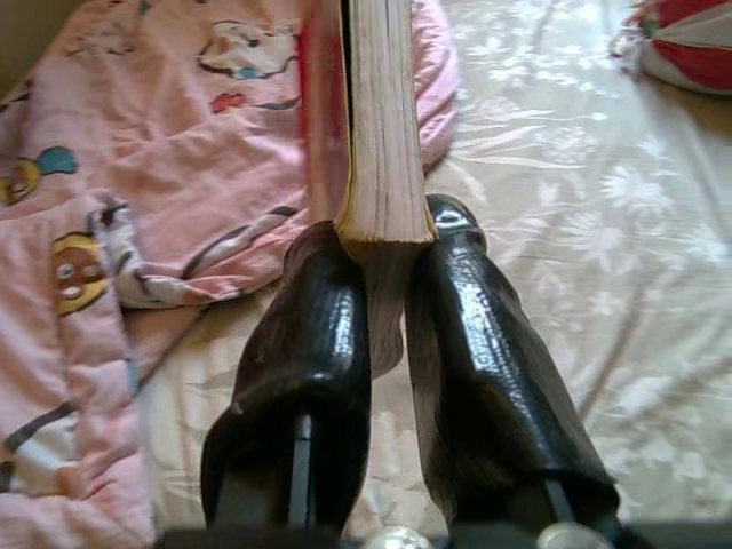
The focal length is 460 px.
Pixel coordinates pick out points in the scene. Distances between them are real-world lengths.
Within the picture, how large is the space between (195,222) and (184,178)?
61 millimetres

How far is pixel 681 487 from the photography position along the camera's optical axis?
1.182ft

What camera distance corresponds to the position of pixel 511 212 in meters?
0.549

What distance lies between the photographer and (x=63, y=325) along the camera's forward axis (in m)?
0.384

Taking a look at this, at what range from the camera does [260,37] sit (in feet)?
2.501

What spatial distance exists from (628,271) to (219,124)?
0.484 metres

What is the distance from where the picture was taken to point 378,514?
1.133 feet

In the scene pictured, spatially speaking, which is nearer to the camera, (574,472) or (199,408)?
(574,472)

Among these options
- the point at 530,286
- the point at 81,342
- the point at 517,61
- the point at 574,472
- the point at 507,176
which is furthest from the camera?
the point at 517,61

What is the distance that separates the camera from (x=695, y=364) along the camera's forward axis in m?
0.422

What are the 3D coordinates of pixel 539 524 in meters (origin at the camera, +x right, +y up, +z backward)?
(0.024, -0.034, -0.060)

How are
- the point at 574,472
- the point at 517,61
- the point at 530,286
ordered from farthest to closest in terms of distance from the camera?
1. the point at 517,61
2. the point at 530,286
3. the point at 574,472

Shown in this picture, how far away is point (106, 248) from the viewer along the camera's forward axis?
16.45 inches

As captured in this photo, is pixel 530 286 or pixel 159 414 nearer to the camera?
pixel 159 414

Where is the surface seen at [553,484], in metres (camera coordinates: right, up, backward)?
(0.027, -0.030, -0.063)

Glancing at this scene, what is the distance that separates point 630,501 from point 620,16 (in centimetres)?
86.5

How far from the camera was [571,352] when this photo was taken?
1.414 feet

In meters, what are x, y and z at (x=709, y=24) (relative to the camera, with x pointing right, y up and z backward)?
(0.474, 0.329, -0.612)

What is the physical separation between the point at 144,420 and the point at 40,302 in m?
0.135

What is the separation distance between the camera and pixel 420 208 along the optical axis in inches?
2.92

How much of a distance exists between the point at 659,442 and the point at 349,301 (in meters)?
0.431

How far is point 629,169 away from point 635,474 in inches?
15.56
